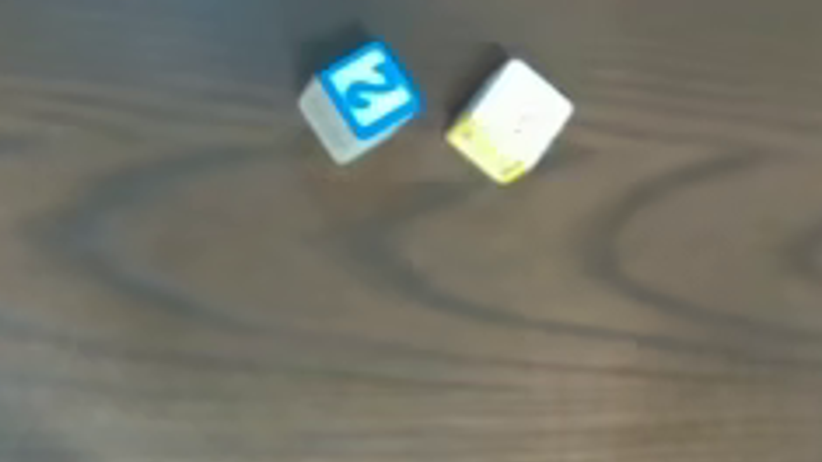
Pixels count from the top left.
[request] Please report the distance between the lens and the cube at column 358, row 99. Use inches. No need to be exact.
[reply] 16 in
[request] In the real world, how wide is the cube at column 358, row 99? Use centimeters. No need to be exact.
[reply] 4 cm
